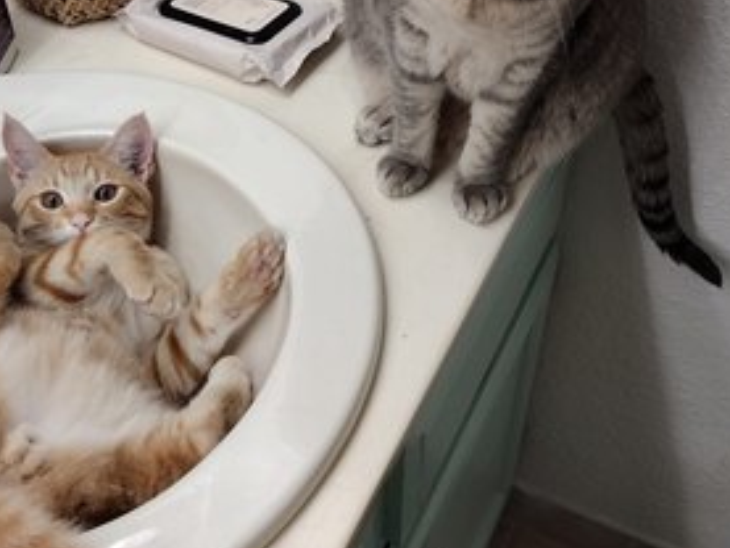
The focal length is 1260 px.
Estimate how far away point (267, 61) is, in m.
1.013
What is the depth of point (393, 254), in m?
0.886
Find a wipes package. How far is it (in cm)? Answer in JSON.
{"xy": [233, 19], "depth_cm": 105.4}
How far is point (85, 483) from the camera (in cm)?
83.4
